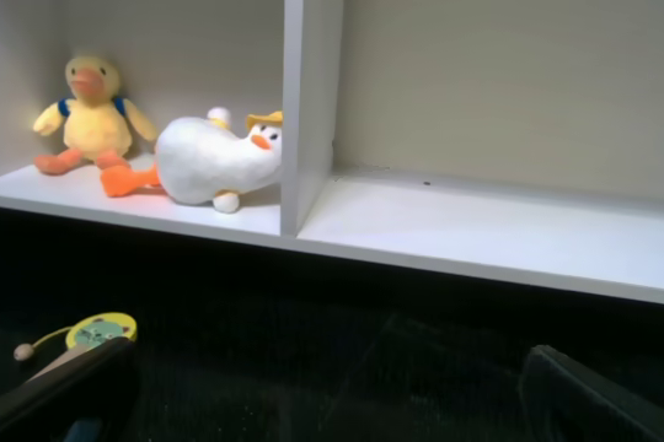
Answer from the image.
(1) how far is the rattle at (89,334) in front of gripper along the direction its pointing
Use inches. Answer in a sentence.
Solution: The gripper's remaining advance to be level with the rattle at (89,334) is 6.6 inches.
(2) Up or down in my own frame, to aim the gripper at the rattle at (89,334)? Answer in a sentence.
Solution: In gripper coordinates, the vertical direction toward the rattle at (89,334) is down.
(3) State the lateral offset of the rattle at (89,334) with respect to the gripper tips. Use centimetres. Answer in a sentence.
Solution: The side offset from the fingertips to the rattle at (89,334) works out to 20.0 centimetres to the left.
